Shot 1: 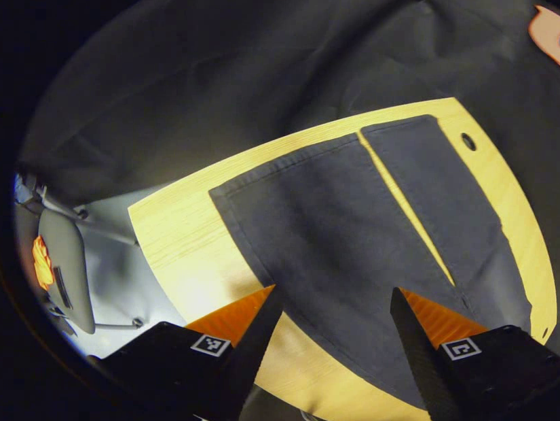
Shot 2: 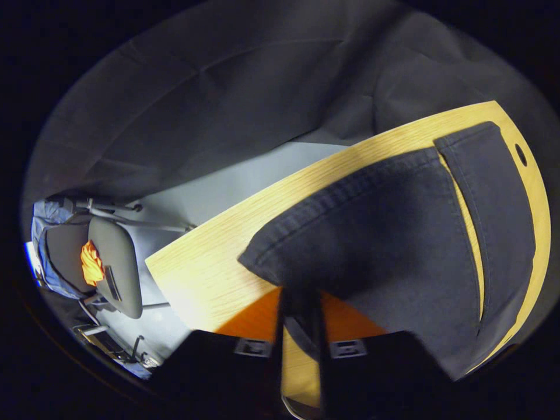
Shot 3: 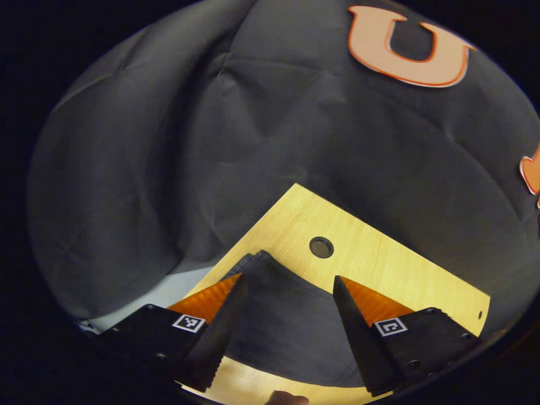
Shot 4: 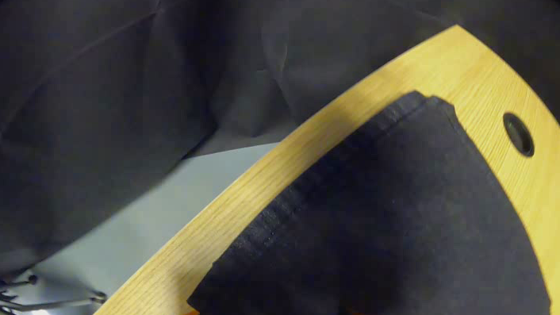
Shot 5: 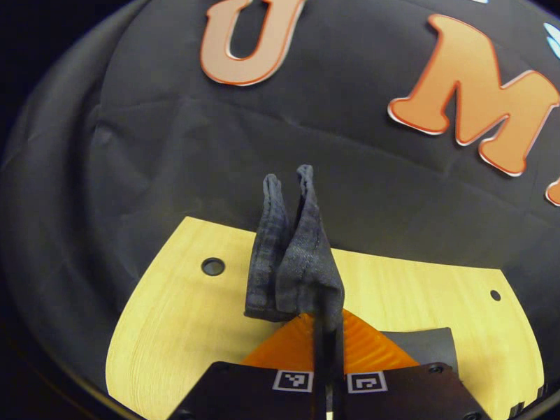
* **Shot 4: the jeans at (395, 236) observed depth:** 14.1 cm
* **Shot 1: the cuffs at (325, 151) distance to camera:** 27.9 cm
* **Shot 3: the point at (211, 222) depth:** 77.0 cm
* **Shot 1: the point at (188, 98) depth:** 53.0 cm
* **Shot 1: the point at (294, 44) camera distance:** 44.2 cm
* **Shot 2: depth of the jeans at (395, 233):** 13.6 cm
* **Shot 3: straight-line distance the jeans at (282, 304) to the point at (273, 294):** 2.7 cm
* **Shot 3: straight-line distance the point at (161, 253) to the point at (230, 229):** 35.4 cm
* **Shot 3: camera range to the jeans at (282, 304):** 27.7 cm
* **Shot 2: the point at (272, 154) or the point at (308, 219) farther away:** the point at (272, 154)
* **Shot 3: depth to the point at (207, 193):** 65.3 cm
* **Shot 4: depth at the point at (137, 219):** 82.6 cm
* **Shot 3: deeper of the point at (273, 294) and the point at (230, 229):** the point at (230, 229)
